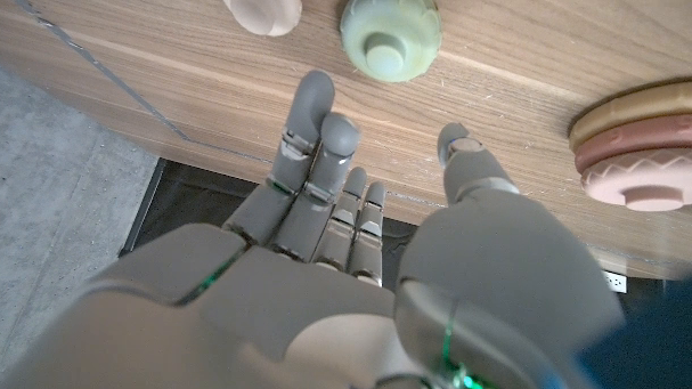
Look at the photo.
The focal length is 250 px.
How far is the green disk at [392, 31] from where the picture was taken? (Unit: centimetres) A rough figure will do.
approx. 15 centimetres
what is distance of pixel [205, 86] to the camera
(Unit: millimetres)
approx. 306 millimetres
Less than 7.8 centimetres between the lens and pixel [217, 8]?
no
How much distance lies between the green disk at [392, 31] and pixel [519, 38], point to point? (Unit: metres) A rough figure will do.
approx. 0.08 metres
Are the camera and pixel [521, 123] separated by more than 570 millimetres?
no
